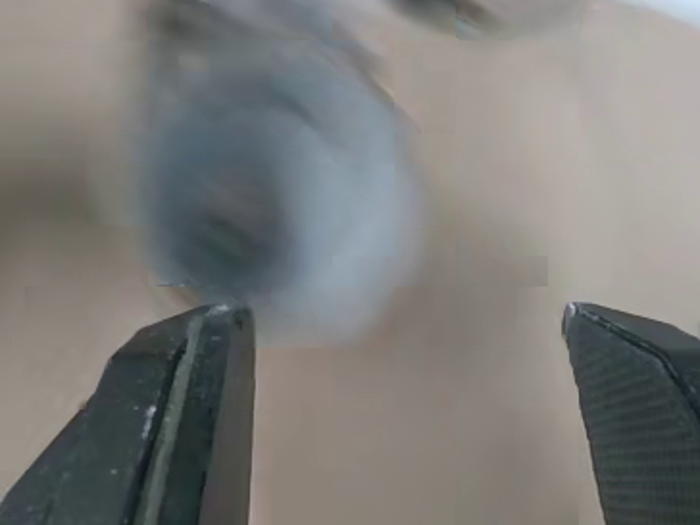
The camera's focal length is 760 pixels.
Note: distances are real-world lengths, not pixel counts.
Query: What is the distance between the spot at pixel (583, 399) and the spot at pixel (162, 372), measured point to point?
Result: About 5.6 centimetres
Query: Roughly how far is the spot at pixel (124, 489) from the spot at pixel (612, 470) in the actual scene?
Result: About 5.6 centimetres
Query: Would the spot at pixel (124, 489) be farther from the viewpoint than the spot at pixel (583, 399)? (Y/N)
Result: N
